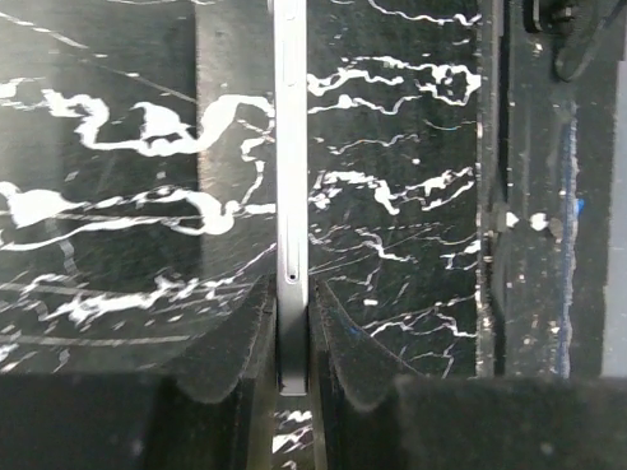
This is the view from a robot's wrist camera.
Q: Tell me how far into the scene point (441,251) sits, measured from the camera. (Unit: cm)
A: About 31.6cm from the camera.
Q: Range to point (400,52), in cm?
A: Roughly 27.7cm.
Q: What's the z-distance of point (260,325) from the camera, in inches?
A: Depth: 4.1in.
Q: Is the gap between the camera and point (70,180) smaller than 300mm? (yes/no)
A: yes
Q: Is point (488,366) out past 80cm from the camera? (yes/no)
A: no
